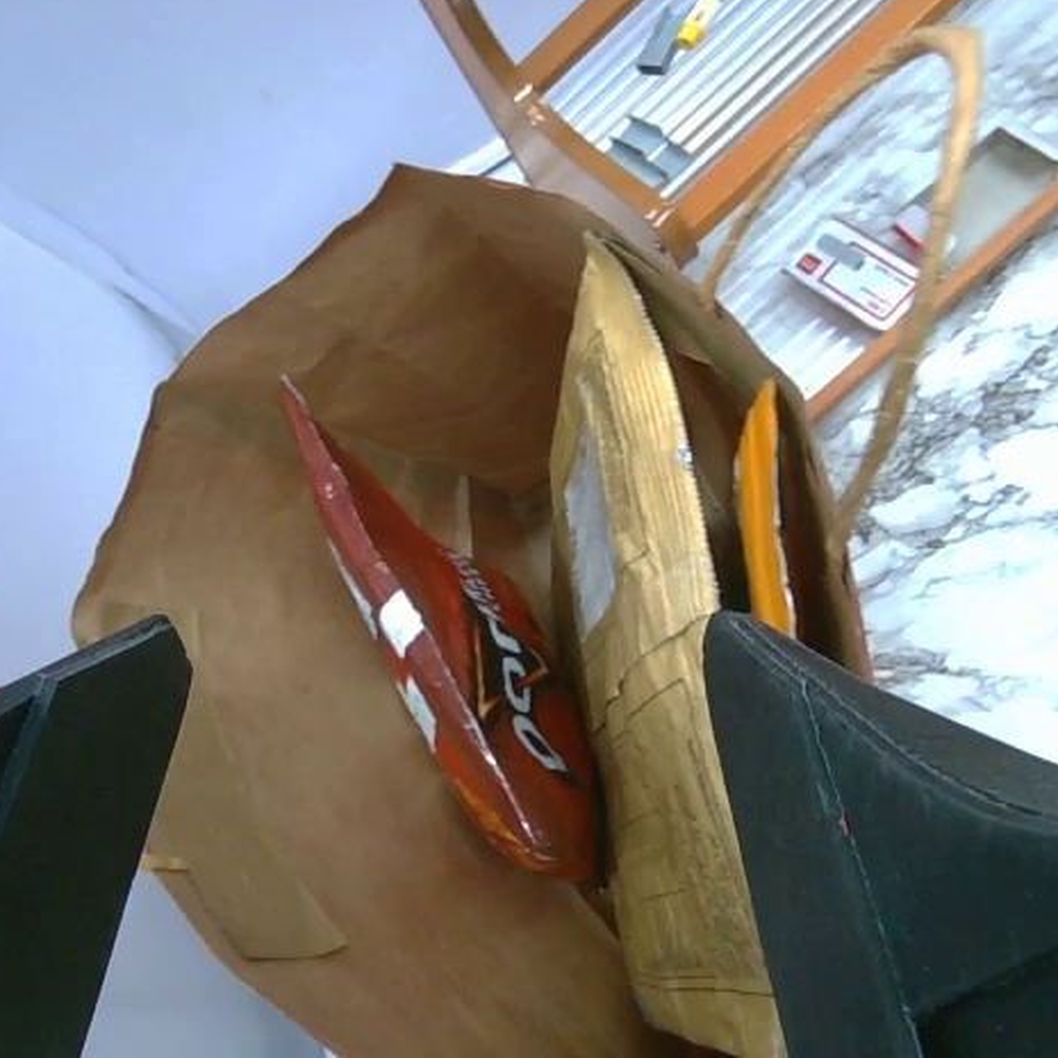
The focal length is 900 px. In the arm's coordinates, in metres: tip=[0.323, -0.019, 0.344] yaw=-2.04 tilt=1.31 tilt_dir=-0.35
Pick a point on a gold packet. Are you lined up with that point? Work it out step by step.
Gold packet: at (649, 649)
Where the gripper would land if lowered vertically: (632, 739)
Error right in the picture ≈ 0.012 m
Error up in the picture ≈ 0.018 m
Picture right, in the arm's axes = (cos(yaw), sin(yaw)) = (cos(-2.04), sin(-2.04)) = (-0.452, -0.892)
Picture up, in the arm's axes = (-sin(yaw), cos(yaw)) = (0.892, -0.452)
Move = error right · picture right + error up · picture up = 0.012 · (-0.452, -0.892) + 0.018 · (0.892, -0.452) = (0.011, -0.019) m
New position = tip + move = (0.323, -0.019) + (0.011, -0.019) = (0.334, -0.038) m
Distance to move = √(0.011² + (-0.019)²) = 0.022 m
Lined up (within 0.02 m)? 0.022 ≥ 0.02, so no
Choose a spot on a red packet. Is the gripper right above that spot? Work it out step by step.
Red packet: at (444, 649)
Where the gripper would land if lowered vertically: (632, 739)
Error right in the picture ≈ -0.051 m
Error up in the picture ≈ 0.028 m
Picture right, in the arm's axes = (cos(yaw), sin(yaw)) = (cos(-2.04), sin(-2.04)) = (-0.452, -0.892)
Picture up, in the arm's axes = (-sin(yaw), cos(yaw)) = (0.892, -0.452)
Move = error right · picture right + error up · picture up = -0.051 · (-0.452, -0.892) + 0.028 · (0.892, -0.452) = (0.048, 0.033) m
New position = tip + move = (0.323, -0.019) + (0.048, 0.033) = (0.371, 0.014) m
Distance to move = √(0.048² + 0.033²) = 0.058 m
Lined up (within 0.02 m)? 0.058 ≥ 0.02, so no
